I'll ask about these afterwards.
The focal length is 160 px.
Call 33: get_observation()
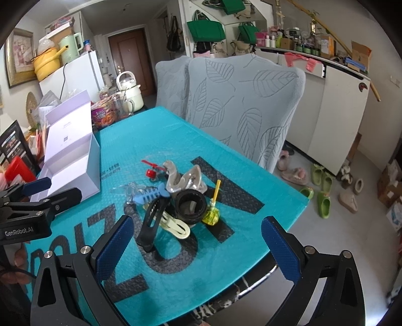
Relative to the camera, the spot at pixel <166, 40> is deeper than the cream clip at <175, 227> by 204cm.
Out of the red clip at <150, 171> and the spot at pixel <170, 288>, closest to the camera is the spot at pixel <170, 288>.
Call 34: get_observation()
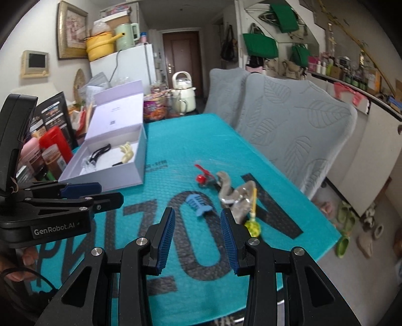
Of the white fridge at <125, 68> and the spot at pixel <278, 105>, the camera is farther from the white fridge at <125, 68>.
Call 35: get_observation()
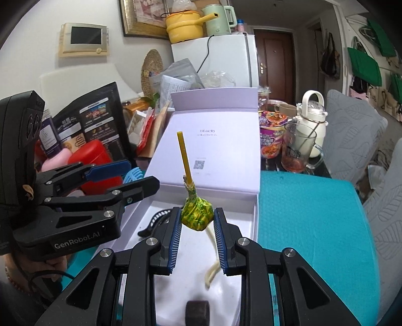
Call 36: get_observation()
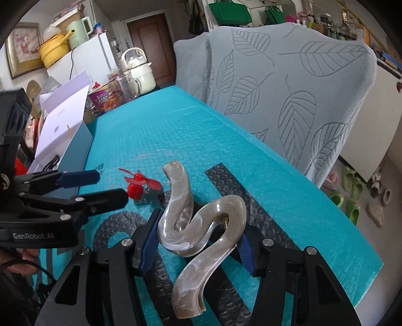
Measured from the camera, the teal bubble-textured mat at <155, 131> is 27cm away.
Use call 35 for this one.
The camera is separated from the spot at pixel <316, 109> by 30cm.
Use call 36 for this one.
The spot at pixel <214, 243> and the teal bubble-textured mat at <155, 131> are 23cm apart.
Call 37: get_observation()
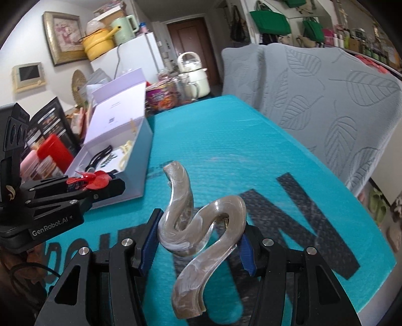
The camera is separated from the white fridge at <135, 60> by 81cm.
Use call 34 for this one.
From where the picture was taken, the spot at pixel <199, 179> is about 30cm away.
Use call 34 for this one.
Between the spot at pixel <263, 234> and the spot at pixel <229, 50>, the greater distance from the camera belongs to the spot at pixel <229, 50>.
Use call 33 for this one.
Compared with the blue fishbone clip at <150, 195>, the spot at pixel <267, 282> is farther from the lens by 45cm.
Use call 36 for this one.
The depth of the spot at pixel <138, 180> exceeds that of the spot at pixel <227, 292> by 7cm.
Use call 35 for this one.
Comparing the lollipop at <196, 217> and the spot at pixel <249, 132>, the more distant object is the spot at pixel <249, 132>.
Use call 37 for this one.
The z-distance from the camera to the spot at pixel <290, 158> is 21cm.
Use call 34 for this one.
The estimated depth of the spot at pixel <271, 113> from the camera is 46cm.
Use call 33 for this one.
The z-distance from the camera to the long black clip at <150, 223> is 20cm.
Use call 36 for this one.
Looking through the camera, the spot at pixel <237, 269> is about 10cm away.
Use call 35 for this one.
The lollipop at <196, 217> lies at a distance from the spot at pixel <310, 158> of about 44cm.
